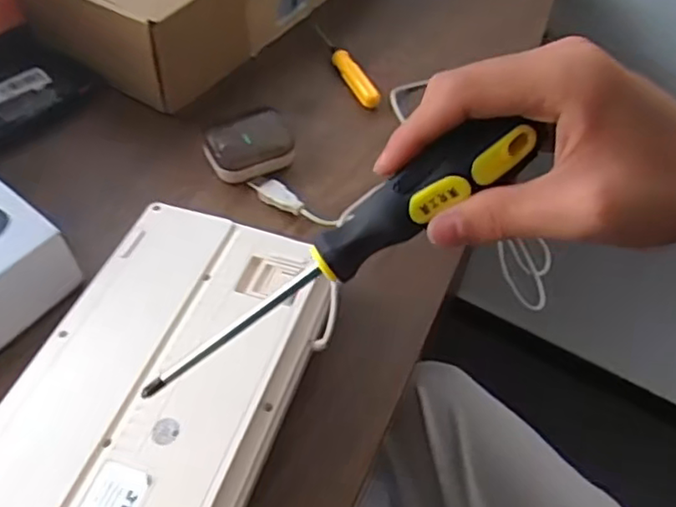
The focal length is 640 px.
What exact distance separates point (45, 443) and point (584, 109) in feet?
0.94

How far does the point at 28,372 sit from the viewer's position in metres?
0.34

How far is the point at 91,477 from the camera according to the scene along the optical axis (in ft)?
0.98

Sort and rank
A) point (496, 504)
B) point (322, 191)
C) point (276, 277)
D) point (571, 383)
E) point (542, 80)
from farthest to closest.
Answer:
point (571, 383) → point (496, 504) → point (322, 191) → point (276, 277) → point (542, 80)

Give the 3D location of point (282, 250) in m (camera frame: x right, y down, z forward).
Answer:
(-0.035, -0.003, 0.393)

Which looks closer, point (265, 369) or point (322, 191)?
point (265, 369)

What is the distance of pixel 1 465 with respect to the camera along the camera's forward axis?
305 millimetres

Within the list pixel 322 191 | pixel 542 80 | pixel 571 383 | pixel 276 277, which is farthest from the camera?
pixel 571 383

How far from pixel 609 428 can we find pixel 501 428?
0.72m

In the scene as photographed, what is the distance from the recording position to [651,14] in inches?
33.61

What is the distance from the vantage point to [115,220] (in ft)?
1.49

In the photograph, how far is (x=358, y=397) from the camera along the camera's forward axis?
14.73 inches

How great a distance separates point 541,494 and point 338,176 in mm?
309

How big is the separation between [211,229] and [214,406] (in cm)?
12.7

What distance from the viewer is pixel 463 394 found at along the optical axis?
60.5 cm

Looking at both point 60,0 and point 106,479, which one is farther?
point 60,0

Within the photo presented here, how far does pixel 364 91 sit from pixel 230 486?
0.34 meters

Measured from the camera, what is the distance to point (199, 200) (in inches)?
18.43

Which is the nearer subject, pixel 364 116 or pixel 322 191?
pixel 322 191

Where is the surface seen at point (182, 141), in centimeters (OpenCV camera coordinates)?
(-12.5, -9.0, 50.0)

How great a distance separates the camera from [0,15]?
1.703ft

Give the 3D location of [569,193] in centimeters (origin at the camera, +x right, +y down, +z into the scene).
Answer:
(8.2, -2.2, 23.3)

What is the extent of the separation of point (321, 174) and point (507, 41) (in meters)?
0.32
